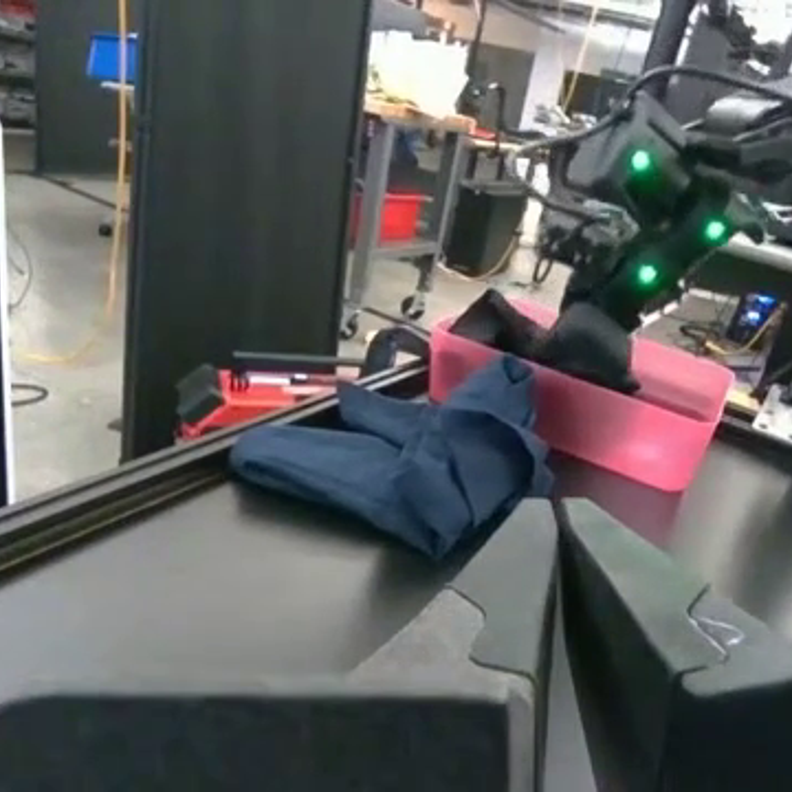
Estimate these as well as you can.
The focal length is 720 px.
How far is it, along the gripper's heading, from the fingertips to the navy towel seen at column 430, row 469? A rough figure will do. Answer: The navy towel seen at column 430, row 469 is 30 cm ahead.
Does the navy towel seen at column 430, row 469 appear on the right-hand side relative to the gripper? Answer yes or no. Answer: No
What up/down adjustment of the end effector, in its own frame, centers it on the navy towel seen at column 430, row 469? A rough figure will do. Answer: It's 13 cm down.
